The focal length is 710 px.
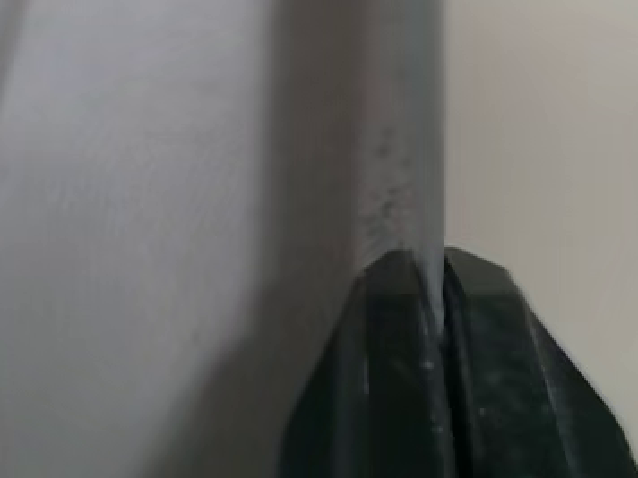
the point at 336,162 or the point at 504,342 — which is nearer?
the point at 504,342

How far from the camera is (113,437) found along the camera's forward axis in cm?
9.2

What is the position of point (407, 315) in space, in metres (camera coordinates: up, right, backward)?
(-0.008, 0.009, -0.073)

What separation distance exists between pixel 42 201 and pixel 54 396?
0.098 ft

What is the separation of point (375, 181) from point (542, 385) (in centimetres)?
4.8

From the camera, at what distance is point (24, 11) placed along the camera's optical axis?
0.12 meters

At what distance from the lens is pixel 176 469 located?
0.09 m

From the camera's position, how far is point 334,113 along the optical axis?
0.11 meters

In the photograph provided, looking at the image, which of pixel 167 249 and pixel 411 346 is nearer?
pixel 411 346

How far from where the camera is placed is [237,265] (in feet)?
0.34

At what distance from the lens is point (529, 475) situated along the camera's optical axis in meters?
0.06

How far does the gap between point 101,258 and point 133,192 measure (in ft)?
0.04

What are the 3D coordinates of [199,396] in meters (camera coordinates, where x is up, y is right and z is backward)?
(-0.021, -0.016, -0.095)

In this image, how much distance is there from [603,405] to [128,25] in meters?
0.10

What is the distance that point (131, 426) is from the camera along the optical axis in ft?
0.30

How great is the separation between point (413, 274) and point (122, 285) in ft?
0.14

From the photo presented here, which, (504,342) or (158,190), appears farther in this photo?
(158,190)

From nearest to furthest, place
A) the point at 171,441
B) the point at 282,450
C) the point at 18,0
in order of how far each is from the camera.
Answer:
the point at 282,450
the point at 171,441
the point at 18,0

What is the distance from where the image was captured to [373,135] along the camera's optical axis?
109 millimetres

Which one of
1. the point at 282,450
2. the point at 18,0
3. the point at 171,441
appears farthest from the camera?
the point at 18,0

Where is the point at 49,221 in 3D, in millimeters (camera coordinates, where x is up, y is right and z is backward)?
(3, -39, -106)

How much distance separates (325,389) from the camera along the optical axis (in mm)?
68

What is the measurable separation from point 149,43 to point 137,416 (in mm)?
62
